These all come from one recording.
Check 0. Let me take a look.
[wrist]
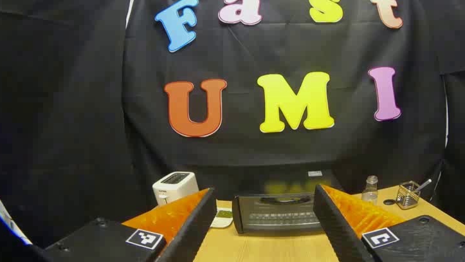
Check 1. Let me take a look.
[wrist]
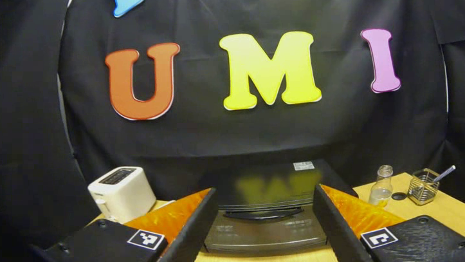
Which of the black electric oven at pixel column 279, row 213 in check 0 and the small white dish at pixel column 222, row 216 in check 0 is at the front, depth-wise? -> The black electric oven.
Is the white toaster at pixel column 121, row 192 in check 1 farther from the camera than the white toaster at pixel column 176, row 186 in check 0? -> Nope.
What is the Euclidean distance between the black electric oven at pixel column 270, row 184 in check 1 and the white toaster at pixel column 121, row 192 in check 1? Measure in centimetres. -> About 38.1 cm.
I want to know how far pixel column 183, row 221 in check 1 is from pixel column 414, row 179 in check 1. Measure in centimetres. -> About 60.6 cm.
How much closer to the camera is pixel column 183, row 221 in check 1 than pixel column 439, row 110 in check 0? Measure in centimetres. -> 54.6 cm.
